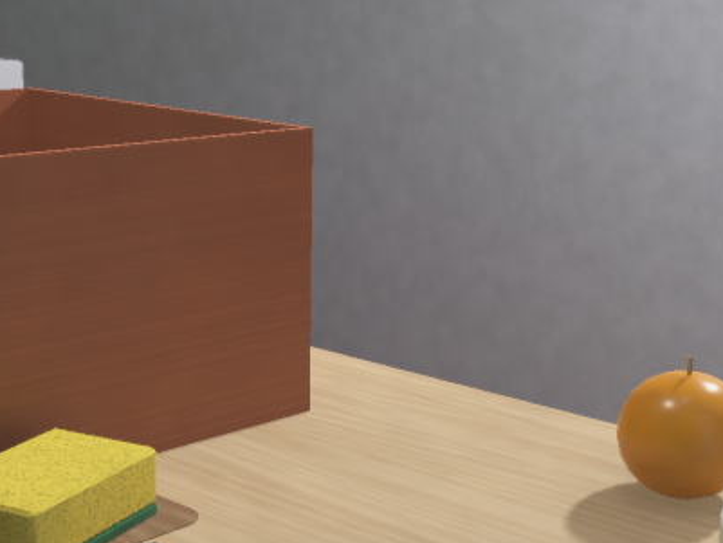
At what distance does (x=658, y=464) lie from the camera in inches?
27.47

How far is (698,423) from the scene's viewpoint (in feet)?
2.267

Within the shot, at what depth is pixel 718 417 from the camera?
69.3 cm

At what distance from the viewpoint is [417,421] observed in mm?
836

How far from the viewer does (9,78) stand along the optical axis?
7.450ft

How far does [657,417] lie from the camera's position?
69.8 centimetres

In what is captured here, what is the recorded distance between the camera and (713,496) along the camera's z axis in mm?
725
